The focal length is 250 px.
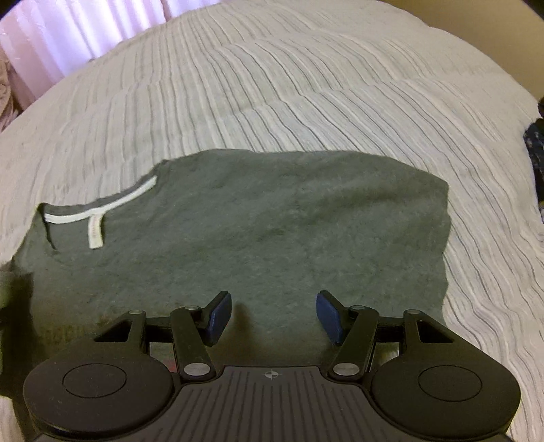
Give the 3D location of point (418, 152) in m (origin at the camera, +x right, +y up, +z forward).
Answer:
(0.126, 0.074, 0.190)

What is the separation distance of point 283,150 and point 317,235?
0.263ft

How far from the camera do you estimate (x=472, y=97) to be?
0.223 metres

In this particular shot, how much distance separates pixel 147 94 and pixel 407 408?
1.267 feet

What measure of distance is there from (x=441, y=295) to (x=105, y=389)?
0.176 m

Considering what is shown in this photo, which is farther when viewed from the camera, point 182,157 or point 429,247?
point 182,157

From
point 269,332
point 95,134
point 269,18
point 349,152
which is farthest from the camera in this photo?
point 269,18

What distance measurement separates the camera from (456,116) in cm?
20.9

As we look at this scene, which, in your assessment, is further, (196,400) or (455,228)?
(455,228)

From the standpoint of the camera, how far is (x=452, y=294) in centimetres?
13.6

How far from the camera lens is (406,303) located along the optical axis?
0.138 metres

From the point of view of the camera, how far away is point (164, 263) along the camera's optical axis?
166 millimetres

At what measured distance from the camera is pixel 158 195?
19.2 centimetres

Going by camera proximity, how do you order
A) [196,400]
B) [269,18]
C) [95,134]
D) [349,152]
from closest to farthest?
[196,400]
[349,152]
[95,134]
[269,18]

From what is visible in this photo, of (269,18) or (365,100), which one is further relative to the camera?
(269,18)

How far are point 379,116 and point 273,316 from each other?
8.05 inches

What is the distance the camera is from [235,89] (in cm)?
25.0

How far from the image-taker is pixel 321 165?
0.187 metres

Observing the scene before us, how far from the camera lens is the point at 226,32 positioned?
13.68 inches

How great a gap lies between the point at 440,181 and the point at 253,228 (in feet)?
0.509

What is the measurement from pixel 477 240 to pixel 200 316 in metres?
0.195

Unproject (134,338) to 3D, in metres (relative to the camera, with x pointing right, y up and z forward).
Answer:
(-0.044, -0.032, 0.067)

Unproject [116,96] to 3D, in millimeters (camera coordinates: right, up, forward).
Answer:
(-244, 216, 292)
